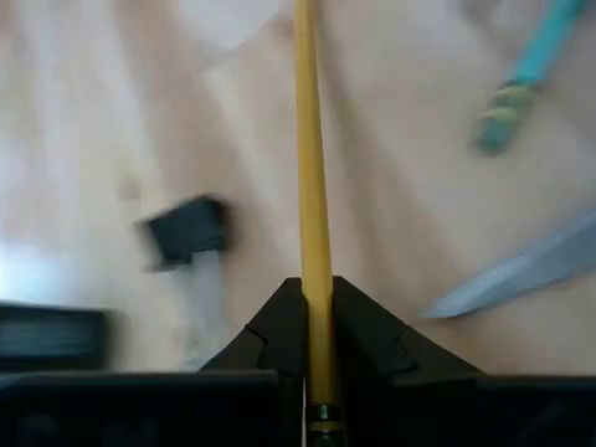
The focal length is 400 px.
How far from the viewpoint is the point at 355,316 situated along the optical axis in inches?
3.16

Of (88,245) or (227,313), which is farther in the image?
(88,245)

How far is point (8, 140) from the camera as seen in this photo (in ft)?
0.84

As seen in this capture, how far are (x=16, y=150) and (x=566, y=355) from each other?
29.8cm

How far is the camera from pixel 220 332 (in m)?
0.14

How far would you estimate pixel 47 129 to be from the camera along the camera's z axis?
9.39 inches

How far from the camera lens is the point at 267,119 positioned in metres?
0.16

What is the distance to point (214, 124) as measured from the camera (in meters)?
0.17

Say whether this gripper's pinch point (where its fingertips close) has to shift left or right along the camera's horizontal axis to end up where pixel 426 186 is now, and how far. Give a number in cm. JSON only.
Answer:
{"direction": "right", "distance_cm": 3.4}

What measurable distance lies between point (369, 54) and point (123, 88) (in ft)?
0.45

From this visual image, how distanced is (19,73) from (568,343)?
34.9 centimetres

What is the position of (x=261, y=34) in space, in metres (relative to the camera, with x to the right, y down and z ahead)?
(-0.016, -0.084, 0.177)

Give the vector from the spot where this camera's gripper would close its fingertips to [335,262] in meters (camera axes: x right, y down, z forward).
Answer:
(0.007, -0.007, 0.022)

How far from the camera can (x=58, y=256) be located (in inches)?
7.81

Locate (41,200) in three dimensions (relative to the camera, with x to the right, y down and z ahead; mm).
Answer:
(-145, -13, 219)

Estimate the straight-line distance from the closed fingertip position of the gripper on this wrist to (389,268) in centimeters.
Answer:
2.7

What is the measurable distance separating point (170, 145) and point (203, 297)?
0.07 meters

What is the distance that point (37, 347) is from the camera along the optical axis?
13.5cm

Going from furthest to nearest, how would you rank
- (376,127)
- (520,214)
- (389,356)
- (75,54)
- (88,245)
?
1. (75,54)
2. (88,245)
3. (376,127)
4. (520,214)
5. (389,356)

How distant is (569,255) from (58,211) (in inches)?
8.80

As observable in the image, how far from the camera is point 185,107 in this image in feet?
0.61

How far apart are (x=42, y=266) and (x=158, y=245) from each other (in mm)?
94

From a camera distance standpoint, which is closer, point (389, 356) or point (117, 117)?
point (389, 356)

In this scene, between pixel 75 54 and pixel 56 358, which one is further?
pixel 75 54

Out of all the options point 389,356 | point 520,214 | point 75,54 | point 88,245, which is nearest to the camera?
point 389,356

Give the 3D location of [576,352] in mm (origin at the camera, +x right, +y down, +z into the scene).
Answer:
(67, 31, 98)

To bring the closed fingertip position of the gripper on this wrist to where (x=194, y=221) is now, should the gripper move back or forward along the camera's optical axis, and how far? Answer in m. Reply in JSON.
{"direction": "forward", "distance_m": 0.037}
